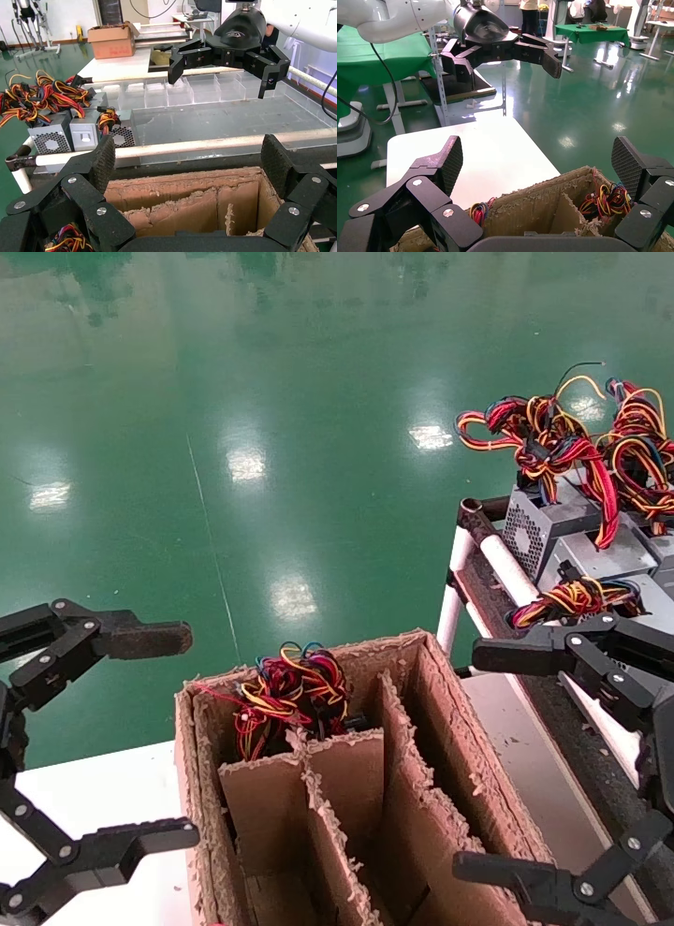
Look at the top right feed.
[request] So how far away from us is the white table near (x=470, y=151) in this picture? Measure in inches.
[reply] Around 36.8 inches.
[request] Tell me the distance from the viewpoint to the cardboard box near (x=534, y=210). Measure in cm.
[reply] It's roughly 44.9 centimetres from the lens.
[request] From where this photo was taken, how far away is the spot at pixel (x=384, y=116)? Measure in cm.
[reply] About 251.3 centimetres.
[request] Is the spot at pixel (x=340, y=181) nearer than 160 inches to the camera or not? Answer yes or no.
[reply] yes
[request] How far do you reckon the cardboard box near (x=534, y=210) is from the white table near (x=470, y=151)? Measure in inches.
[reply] Approximately 20.8 inches.
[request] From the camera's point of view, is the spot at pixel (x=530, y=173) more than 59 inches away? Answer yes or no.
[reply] no
